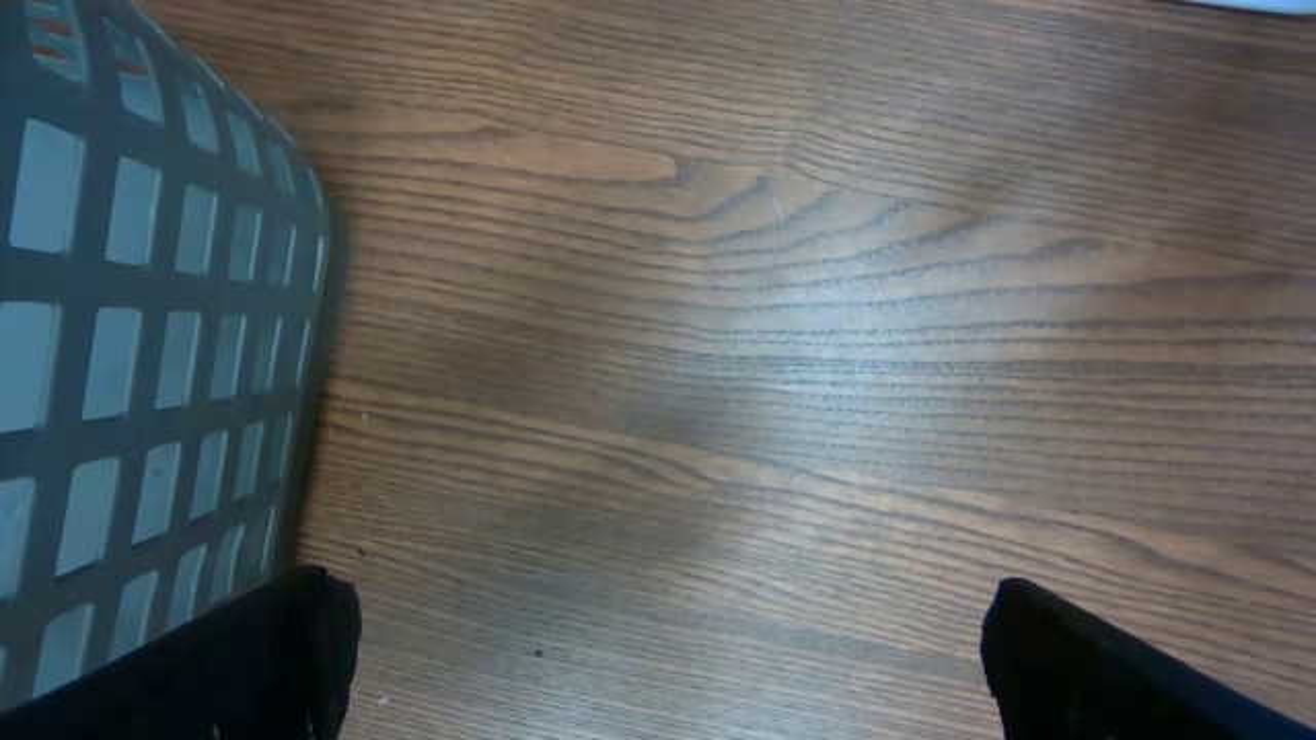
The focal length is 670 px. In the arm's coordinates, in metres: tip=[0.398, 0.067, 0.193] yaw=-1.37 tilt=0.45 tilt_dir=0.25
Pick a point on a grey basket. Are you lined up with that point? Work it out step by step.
Grey basket: pixel (171, 249)
Where the gripper would land: (668, 447)
Offset right in the image ≈ -0.124 m
Offset up in the image ≈ 0.063 m
Image right, in the arm's axes = (cos(yaw), sin(yaw)) = (cos(-1.37), sin(-1.37)) = (0.199, -0.980)
Image up, in the arm's axes = (-sin(yaw), cos(yaw)) = (0.980, 0.199)
Move = offset right × image right + offset up × image up = -0.124 × (0.199, -0.980) + 0.063 × (0.980, 0.199) = (0.037, 0.134) m
Target = tip + move = (0.398, 0.067) + (0.037, 0.134) = (0.435, 0.201) m
Distance to move = √(0.037² + 0.134²) = 0.139 m
Lined up (within 0.02 m)? 0.139 ≥ 0.02, so no
